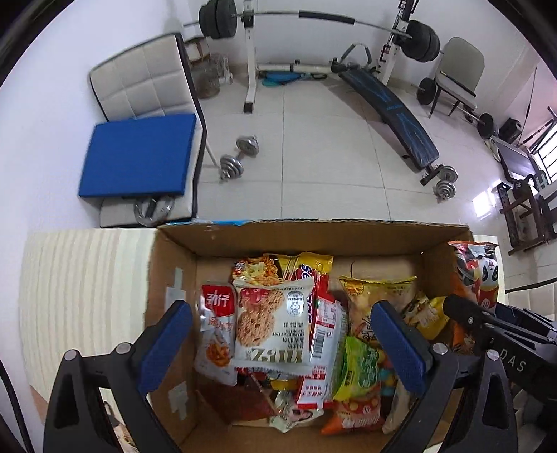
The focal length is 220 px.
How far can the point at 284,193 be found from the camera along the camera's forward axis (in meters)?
1.136

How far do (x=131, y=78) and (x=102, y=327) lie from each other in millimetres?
774

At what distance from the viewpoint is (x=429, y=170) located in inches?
46.62

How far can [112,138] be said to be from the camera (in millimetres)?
569

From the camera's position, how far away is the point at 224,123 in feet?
4.389

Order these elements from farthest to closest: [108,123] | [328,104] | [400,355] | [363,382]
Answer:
1. [328,104]
2. [108,123]
3. [363,382]
4. [400,355]

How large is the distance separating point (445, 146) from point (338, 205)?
46.97 inches

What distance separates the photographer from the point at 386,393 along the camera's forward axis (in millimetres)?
179

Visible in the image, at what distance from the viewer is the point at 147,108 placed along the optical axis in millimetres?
637

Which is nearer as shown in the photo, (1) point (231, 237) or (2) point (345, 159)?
(1) point (231, 237)

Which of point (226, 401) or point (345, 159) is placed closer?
point (226, 401)

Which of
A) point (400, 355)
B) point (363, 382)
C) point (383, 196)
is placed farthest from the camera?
point (383, 196)

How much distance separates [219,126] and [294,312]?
1.422 meters

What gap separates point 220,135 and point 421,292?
1.370 meters

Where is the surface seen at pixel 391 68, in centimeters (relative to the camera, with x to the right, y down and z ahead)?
(82.5, -117.7, 114.8)

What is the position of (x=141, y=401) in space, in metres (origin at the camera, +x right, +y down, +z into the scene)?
(-0.042, 0.053, 0.041)

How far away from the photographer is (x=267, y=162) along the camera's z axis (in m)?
1.209

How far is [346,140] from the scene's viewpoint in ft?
4.184

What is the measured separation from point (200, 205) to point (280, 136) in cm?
63.6

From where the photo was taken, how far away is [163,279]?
0.617 ft

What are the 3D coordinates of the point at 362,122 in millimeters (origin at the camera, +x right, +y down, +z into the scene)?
(591, -738, 1344)

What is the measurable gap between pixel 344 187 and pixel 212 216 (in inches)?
28.24

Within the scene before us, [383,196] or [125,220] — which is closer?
[125,220]
